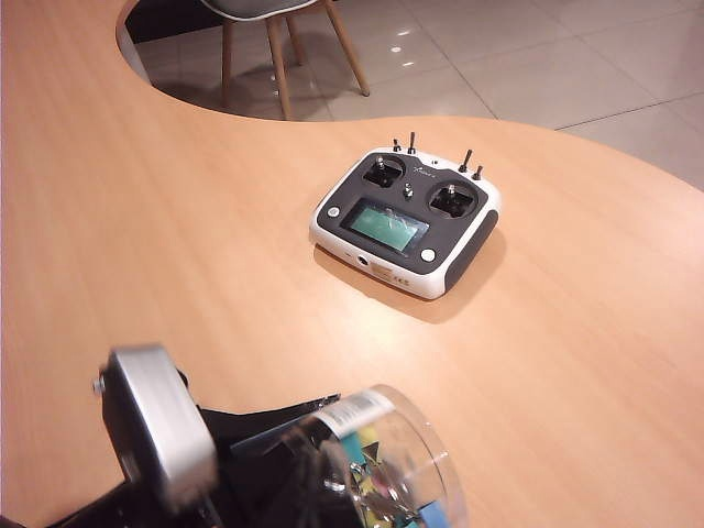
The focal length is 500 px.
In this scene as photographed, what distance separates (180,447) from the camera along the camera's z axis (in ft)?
0.634

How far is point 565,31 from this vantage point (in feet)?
7.682

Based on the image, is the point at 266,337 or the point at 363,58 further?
the point at 363,58

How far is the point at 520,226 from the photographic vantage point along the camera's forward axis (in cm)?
55.4

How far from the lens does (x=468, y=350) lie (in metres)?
0.460

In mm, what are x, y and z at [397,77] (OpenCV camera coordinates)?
(176, -827, 2242)

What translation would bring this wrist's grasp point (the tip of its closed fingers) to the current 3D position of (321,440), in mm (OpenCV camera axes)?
(-10, 57, 168)

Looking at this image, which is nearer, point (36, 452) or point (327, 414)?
point (327, 414)

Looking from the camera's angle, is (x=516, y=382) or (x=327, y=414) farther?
(x=516, y=382)

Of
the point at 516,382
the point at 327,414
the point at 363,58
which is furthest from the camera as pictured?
the point at 363,58

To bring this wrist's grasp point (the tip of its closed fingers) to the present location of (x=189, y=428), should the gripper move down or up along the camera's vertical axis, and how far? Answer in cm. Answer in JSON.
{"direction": "down", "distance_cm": 2.8}

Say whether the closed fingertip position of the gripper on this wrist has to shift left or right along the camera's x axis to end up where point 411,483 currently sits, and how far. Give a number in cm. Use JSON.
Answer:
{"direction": "right", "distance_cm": 3.6}

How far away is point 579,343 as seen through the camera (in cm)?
45.3

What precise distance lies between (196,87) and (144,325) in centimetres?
215.8

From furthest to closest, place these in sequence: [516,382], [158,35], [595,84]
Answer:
1. [158,35]
2. [595,84]
3. [516,382]

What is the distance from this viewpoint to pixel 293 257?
0.558 metres

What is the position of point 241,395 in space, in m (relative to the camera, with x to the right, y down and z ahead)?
(-0.106, 0.120, 0.454)

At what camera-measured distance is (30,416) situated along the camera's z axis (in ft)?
1.516

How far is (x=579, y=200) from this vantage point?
22.46 inches

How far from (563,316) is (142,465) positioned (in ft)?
1.295

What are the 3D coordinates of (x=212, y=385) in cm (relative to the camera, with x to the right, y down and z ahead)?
(-13.4, 11.4, 46.3)

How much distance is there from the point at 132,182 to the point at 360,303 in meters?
0.381

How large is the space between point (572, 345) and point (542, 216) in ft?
0.549

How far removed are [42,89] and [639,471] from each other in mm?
1025

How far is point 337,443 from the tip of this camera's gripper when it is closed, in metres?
0.174

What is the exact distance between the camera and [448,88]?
2.143 meters

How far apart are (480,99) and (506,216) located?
165.1 cm
